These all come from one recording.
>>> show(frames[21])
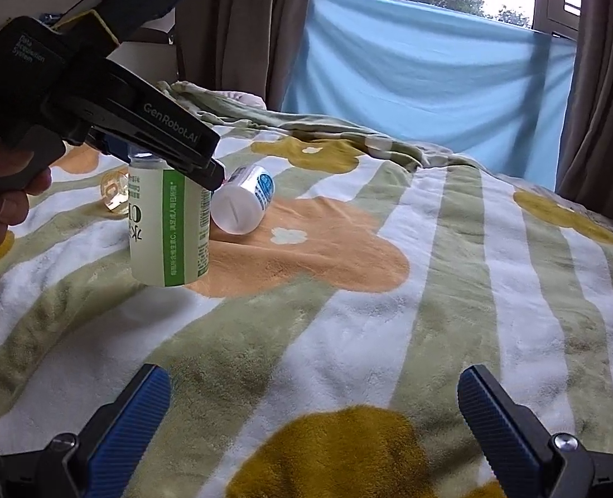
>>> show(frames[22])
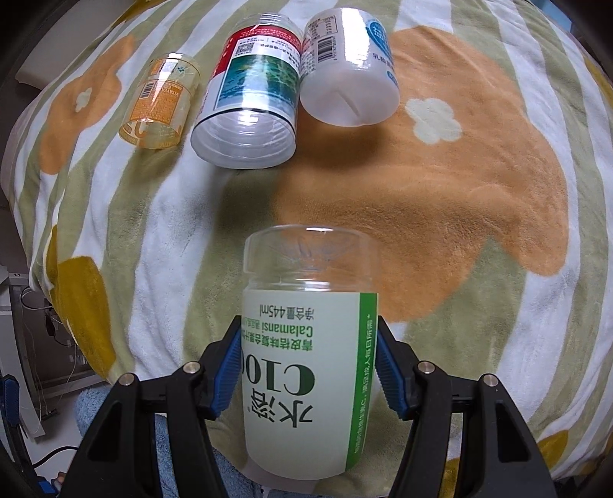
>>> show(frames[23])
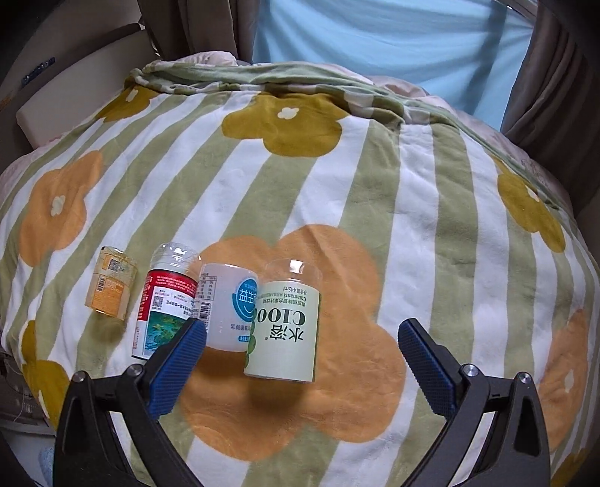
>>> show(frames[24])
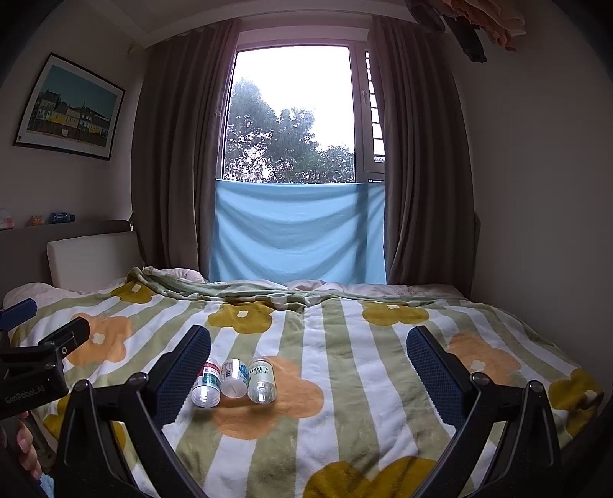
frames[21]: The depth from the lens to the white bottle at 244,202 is 364 mm.
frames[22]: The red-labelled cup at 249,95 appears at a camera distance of 89 mm.
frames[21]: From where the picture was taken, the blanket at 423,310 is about 267 mm away.
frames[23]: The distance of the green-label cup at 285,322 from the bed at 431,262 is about 206 mm.
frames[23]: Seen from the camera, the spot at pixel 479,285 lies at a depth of 248 mm.
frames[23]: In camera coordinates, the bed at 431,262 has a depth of 264 mm.
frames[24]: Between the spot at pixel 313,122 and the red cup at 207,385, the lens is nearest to the red cup at 207,385.
